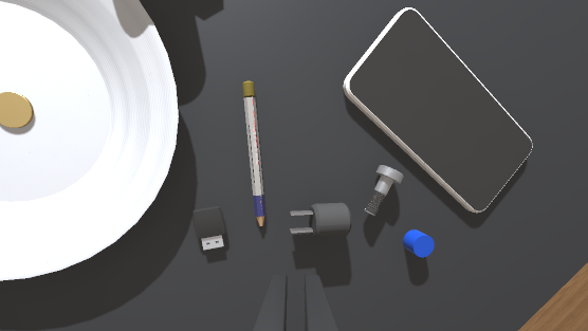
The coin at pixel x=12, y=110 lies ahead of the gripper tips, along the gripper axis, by 3 in.
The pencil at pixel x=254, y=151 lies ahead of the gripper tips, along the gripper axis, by 4 in.
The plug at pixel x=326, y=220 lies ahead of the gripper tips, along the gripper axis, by 3 in.
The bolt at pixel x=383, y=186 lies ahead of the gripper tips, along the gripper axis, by 4 in.
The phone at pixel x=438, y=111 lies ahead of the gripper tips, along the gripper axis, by 5 in.
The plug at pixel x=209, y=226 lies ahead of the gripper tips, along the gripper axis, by 3 in.
